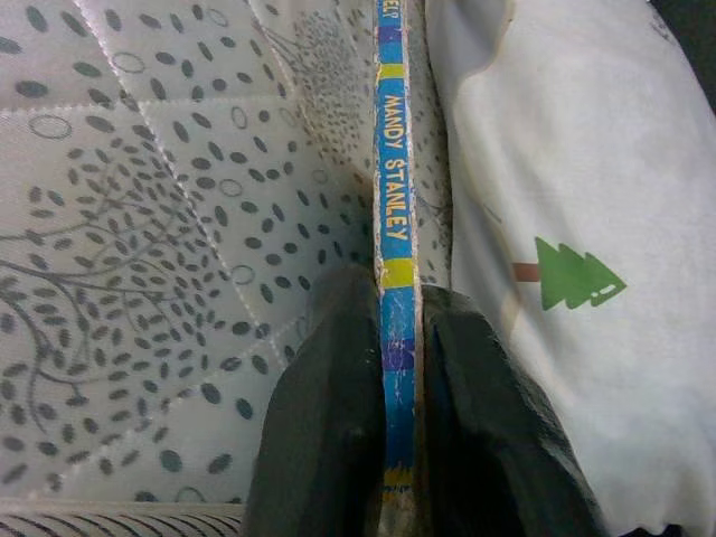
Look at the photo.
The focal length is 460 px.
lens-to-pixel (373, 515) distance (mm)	61
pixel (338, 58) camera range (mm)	274
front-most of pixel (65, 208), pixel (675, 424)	pixel (65, 208)
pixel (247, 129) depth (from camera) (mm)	193
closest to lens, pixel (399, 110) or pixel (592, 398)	pixel (399, 110)
